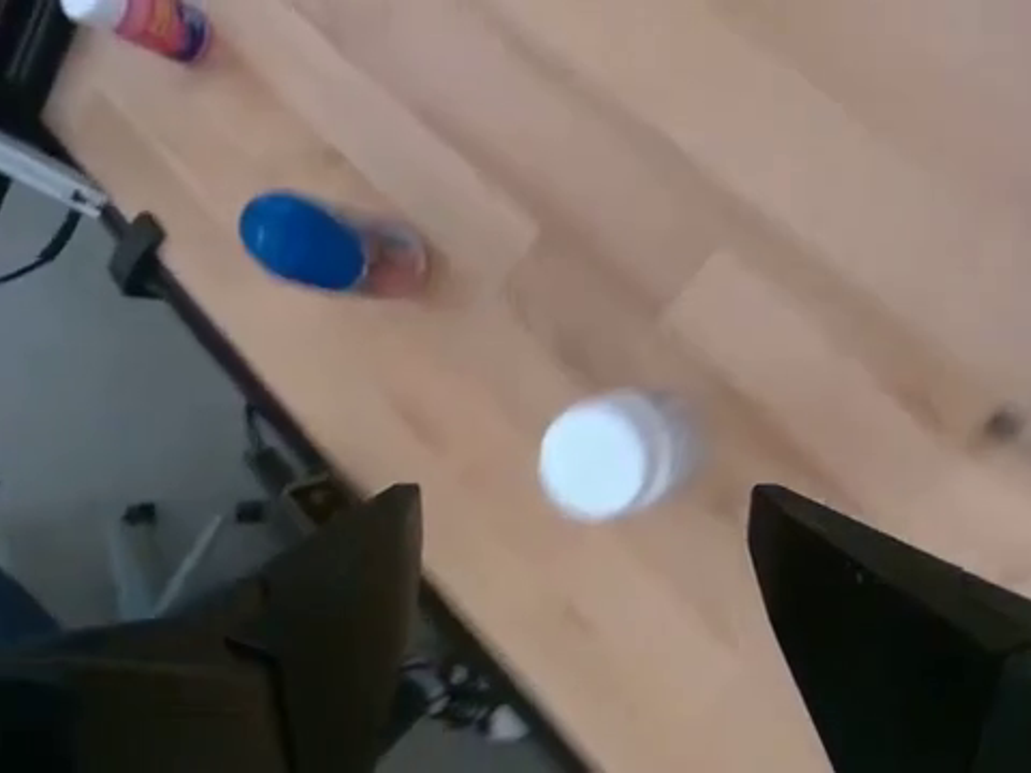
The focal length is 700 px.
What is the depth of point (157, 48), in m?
0.448
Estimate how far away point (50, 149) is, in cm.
54.6
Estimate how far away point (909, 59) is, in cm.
29.2
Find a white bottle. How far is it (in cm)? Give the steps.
Pixel: (615, 462)
Endpoints: (597, 397), (634, 509)
Size in the image = sqrt((634 - 597)^2 + (509 - 397)^2) = 118 px
Actual size ≈ 4.4 cm
Distance = focal length * actual size / size in the image = 700 * 4.4 / 118 = 26.1 cm
